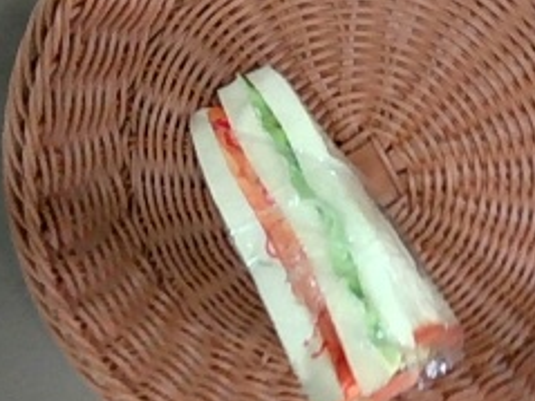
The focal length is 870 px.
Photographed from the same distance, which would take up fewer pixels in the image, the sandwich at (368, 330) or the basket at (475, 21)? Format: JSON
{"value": "the sandwich"}
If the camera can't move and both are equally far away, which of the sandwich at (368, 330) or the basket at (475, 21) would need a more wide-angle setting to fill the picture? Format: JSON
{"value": "the basket"}
